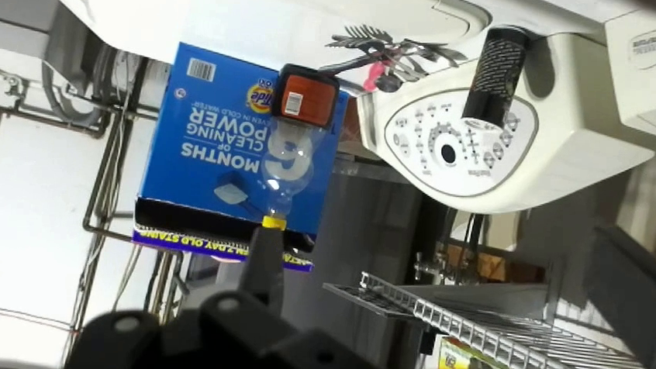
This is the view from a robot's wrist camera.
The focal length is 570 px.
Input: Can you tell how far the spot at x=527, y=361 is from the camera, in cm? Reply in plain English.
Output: The range from the camera to the spot at x=527, y=361 is 50.0 cm.
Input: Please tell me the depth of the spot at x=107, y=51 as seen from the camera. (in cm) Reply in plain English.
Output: From the look of it, the spot at x=107, y=51 is 186.5 cm from the camera.
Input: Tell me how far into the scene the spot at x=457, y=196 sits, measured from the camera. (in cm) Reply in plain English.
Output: The spot at x=457, y=196 is at a depth of 71.4 cm.
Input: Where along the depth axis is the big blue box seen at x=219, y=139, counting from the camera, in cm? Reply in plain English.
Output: From where the picture was taken, the big blue box seen at x=219, y=139 is about 85.1 cm away.
